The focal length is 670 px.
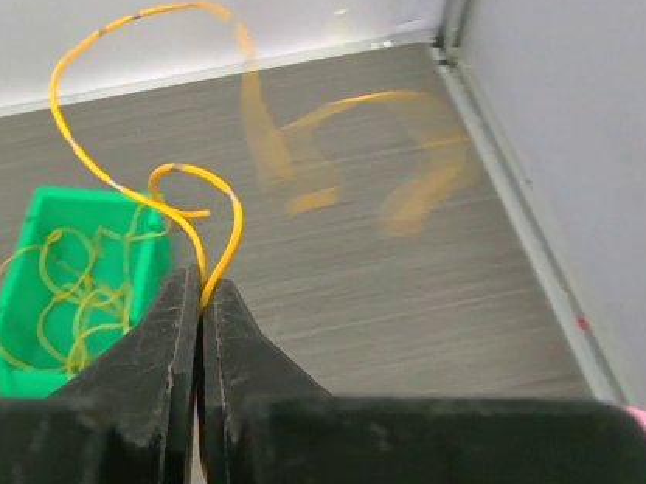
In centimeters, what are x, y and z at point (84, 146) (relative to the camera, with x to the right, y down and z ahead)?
(-26.0, -10.4, 69.9)

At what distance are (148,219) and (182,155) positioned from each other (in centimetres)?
14.2

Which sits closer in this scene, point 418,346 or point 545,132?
point 418,346

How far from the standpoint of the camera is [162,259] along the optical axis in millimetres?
568

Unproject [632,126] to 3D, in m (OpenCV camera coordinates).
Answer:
(0.228, -0.087, 0.540)

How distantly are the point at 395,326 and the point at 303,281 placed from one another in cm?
9.0

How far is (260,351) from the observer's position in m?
0.10

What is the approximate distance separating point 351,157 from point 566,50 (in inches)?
8.49

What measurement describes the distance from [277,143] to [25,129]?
0.933 ft

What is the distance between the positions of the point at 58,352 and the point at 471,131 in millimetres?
465

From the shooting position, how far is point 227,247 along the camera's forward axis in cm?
63.0

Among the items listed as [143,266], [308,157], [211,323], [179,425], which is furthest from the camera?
[308,157]

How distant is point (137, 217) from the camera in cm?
57.5

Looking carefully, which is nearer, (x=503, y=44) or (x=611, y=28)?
(x=611, y=28)

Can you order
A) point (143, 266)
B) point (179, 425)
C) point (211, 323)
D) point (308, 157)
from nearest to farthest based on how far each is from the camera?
point (179, 425), point (211, 323), point (143, 266), point (308, 157)

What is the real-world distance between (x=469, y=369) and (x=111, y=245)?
0.34 m

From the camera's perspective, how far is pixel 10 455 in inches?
1.22

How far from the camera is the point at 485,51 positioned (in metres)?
0.75

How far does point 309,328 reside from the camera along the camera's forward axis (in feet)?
1.97

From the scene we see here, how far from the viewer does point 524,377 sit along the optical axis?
588 millimetres

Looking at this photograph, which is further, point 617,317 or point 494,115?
point 494,115

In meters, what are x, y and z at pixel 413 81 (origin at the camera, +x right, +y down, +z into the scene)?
(0.097, -0.177, 0.758)

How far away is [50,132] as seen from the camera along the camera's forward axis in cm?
70.8
